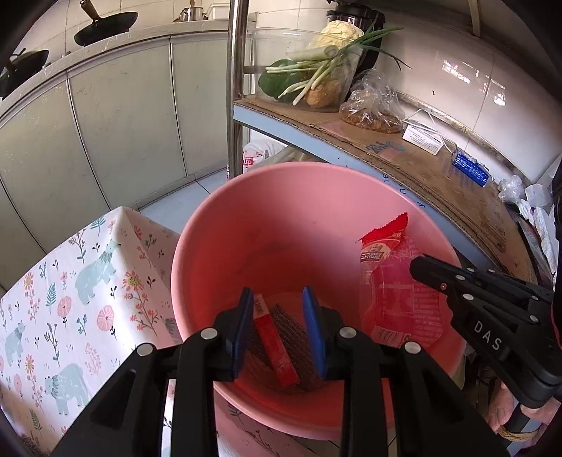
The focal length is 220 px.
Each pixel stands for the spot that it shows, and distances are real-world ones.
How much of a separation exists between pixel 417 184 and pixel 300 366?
10.85 inches

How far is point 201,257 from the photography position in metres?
0.145

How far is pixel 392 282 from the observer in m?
0.151

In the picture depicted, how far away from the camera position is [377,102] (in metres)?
0.307

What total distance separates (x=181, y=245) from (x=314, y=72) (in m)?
0.347

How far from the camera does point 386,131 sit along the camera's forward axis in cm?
30.0

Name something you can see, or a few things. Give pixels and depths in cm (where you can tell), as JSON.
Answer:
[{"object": "dark ridged wrapper", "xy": [295, 341], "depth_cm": 27.7}, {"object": "floral cloth", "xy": [70, 292]}, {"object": "pink plastic basin", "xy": [281, 197], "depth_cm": 21.5}, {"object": "small red wrapper", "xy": [276, 348], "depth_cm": 25.5}]

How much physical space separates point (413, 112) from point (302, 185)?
509 millimetres

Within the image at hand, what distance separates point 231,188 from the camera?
0.168m

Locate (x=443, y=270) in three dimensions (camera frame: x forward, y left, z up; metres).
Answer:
(0.119, -0.115, -0.022)

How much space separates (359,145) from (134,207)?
3.071 ft

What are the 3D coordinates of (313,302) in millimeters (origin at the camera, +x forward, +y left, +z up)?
(102, -17, -31)

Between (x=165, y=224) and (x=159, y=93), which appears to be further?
(x=165, y=224)

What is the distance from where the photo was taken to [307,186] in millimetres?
215

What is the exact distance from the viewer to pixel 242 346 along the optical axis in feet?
0.261

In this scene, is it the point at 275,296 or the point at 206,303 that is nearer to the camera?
the point at 206,303

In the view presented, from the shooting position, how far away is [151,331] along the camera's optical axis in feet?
0.386

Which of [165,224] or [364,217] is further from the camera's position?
[165,224]
